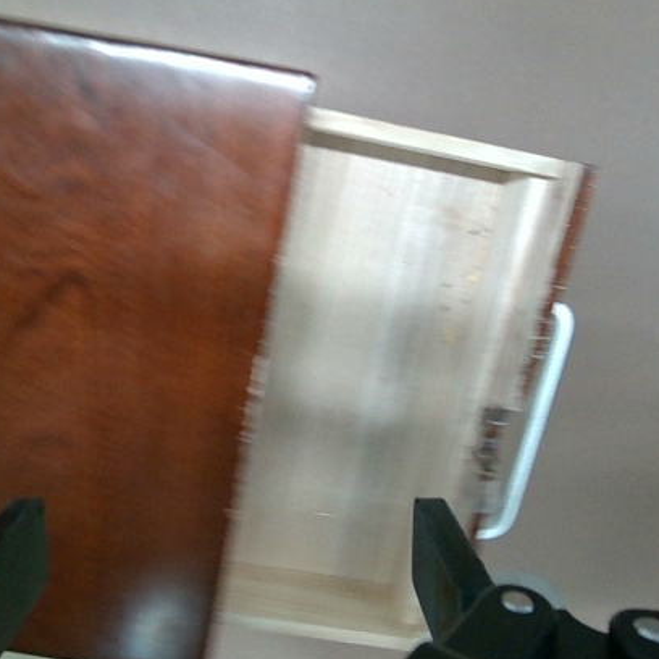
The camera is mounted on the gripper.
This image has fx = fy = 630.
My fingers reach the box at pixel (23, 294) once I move 114 mm to the left, 43 mm up and 153 mm forward.
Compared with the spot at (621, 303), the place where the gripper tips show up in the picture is lower.
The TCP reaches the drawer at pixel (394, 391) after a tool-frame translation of 93 mm to the right, 32 mm down and 250 mm forward.
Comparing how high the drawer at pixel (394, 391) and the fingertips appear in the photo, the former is higher.
